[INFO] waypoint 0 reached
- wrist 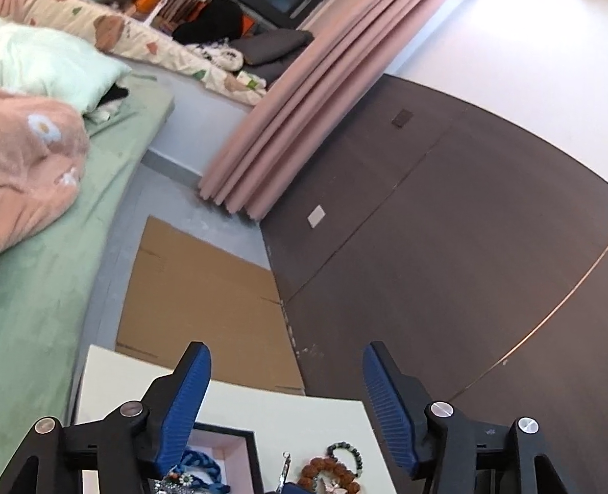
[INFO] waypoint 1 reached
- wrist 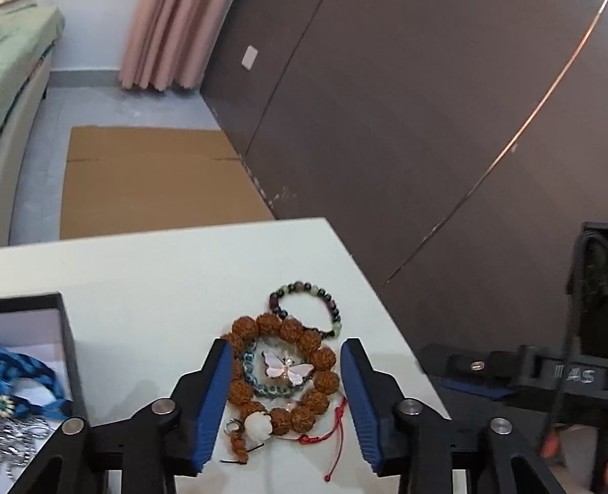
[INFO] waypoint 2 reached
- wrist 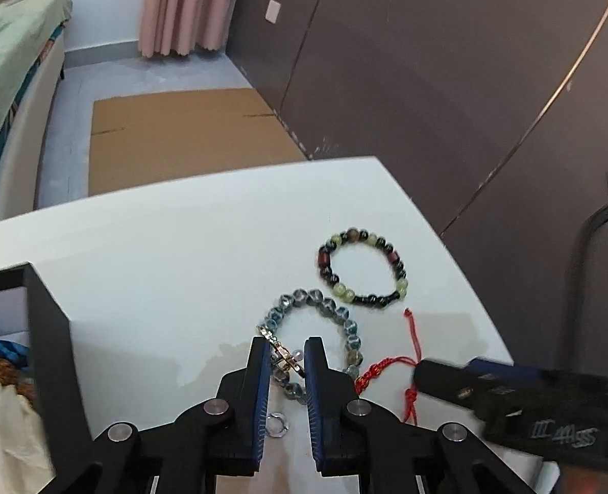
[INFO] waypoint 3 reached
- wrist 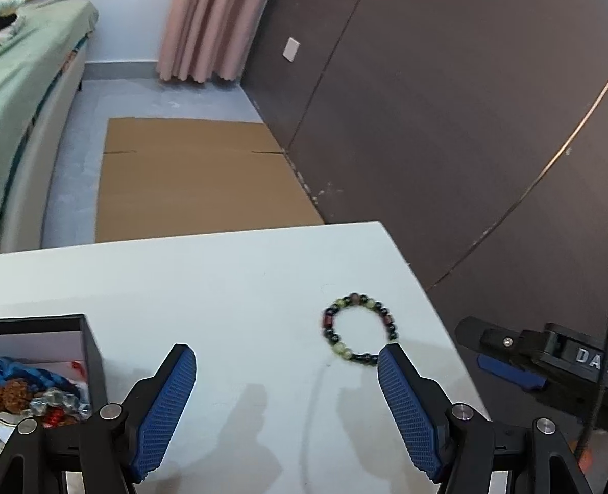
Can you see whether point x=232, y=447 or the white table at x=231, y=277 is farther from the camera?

The white table at x=231, y=277.

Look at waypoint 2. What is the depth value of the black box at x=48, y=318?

97 mm.

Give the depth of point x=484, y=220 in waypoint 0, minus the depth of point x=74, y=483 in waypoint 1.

784 mm.

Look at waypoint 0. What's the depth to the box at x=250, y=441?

255 mm.

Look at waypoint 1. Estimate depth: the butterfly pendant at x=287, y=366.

215 mm.

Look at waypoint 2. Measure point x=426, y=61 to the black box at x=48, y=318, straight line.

732 mm.

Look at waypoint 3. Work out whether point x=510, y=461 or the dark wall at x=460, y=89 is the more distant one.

The dark wall at x=460, y=89.

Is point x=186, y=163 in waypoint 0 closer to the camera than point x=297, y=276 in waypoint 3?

Nope.

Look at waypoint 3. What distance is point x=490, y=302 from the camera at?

550 mm.

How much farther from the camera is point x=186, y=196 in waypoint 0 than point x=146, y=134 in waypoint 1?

507 mm.

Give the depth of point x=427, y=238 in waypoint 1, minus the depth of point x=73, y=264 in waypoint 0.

317 mm.

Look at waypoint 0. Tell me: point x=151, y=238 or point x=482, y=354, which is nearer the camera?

Point x=482, y=354.

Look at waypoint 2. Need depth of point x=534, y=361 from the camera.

472 mm.

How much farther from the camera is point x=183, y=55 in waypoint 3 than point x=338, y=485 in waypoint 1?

974 mm.

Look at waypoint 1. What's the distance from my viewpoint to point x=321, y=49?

810 mm.

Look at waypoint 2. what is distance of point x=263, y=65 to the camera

1116 mm.

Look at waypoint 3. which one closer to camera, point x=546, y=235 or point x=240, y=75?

Point x=546, y=235.

